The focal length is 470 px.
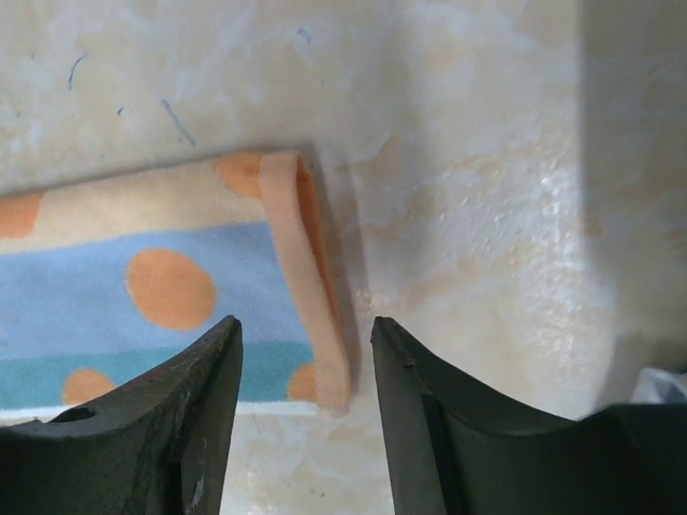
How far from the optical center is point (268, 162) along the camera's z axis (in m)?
0.18

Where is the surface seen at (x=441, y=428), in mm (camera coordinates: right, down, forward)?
(15, 27, 72)

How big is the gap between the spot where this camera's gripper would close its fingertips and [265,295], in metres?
0.07

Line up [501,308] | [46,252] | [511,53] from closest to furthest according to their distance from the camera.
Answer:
[511,53] → [501,308] → [46,252]

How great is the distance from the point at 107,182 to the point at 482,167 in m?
0.16

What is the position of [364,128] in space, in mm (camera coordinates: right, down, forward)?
(8, -51, 185)

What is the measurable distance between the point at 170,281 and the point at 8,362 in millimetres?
120

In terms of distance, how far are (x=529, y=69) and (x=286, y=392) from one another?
0.17m

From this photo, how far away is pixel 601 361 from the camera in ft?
0.63

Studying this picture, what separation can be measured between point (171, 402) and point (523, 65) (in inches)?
6.32

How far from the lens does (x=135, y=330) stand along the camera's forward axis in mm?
227

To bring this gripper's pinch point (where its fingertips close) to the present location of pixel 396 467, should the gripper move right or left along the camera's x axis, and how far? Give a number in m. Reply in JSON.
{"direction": "right", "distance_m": 0.023}

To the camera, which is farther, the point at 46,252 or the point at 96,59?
the point at 46,252

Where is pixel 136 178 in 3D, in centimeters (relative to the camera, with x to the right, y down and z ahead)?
(-9.4, -3.6, 20.5)

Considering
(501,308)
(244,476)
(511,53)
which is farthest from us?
(244,476)

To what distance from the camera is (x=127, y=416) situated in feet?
0.23

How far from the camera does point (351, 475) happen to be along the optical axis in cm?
23.1

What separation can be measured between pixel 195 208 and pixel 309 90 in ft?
0.23

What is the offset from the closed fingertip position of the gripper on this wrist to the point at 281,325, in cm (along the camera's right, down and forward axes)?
(-1.7, 0.9, 6.1)

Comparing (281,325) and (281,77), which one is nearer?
(281,77)

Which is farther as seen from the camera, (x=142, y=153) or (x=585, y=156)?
(x=142, y=153)

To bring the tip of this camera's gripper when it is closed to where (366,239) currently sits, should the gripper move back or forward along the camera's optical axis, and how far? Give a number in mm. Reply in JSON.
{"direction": "forward", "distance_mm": 49}

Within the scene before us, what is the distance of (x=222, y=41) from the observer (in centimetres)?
18.7

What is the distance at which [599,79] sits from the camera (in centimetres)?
16.5

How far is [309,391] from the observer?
21.2cm

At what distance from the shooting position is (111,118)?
0.675ft
